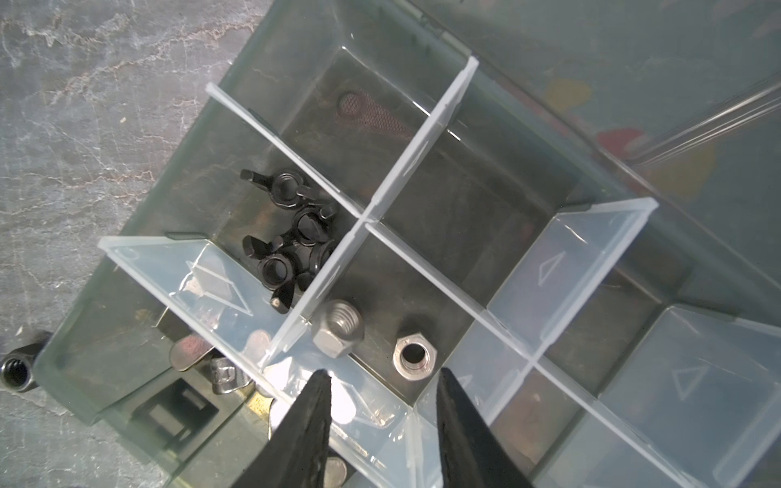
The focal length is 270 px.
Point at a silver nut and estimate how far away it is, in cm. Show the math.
Location: (413, 353)
Edges: (393, 364), (436, 350)
Size in the image = √((436 − 393)² + (364 − 350)²) = 45 px
True size ≈ 2.3 cm
Distance from the camera = focal length × true size / size in the image = 270 × 2.3 / 45 = 13.8 cm
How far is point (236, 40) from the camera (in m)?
0.16
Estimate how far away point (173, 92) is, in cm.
15.8
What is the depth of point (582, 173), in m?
0.10
